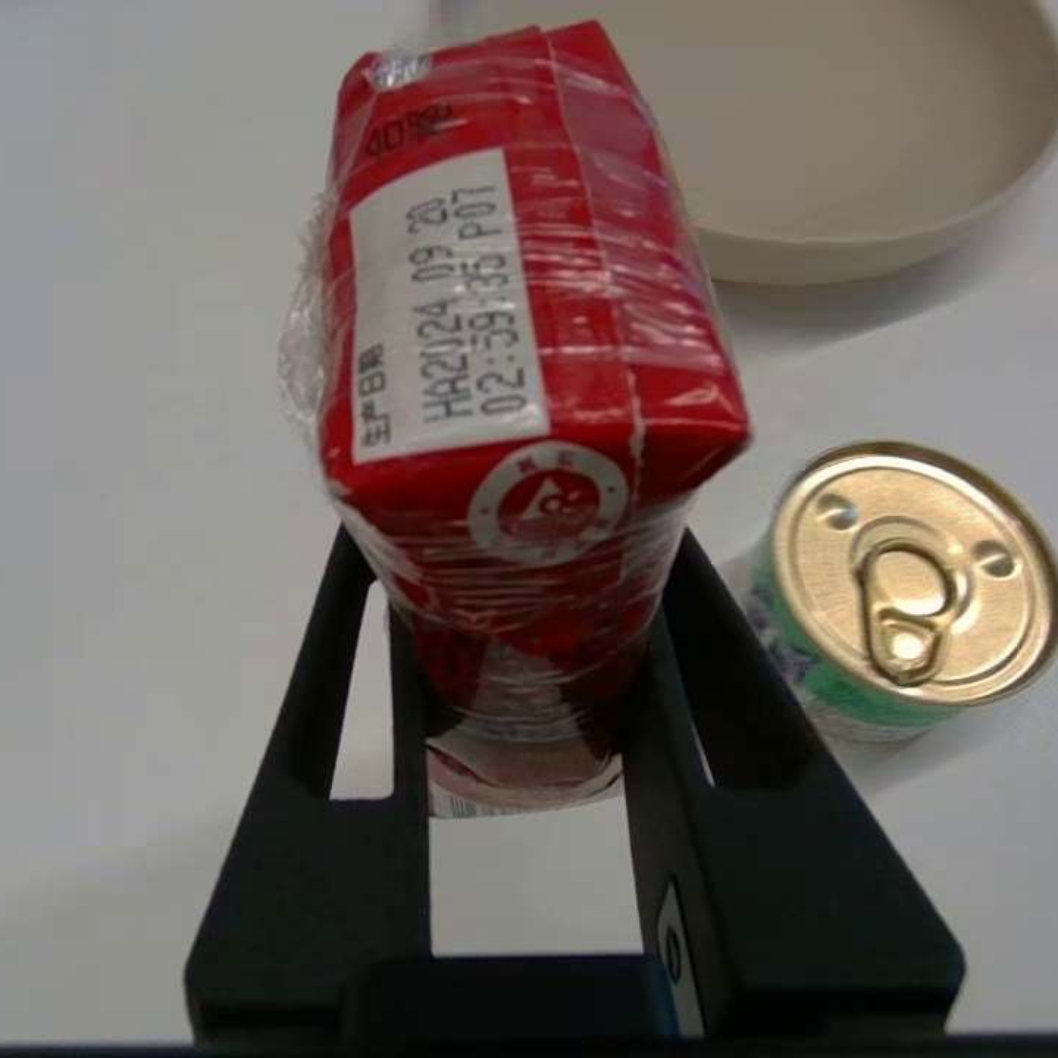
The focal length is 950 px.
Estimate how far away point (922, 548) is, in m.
0.22
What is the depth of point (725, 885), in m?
0.07
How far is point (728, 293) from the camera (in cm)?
30.2
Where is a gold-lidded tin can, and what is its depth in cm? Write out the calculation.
Pixel: (902, 600)
Opposite edges: (820, 458), (975, 704)
Apparent size = sqrt((975 - 820)^2 + (704 - 458)^2) = 291 px
Actual size ≈ 6.5 cm
Distance from the camera = focal length * actual size / apparent size = 950 * 6.5 / 291 = 21.2 cm
